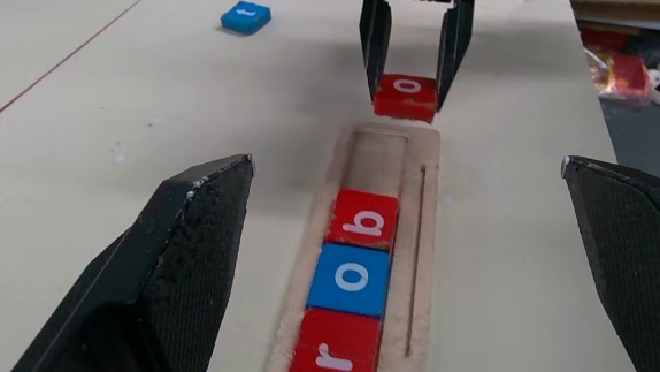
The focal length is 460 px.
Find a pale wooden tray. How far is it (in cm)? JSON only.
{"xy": [392, 160], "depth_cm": 25.2}
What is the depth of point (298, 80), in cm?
30.7
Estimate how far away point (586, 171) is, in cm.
9.3
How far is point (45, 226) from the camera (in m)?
0.209
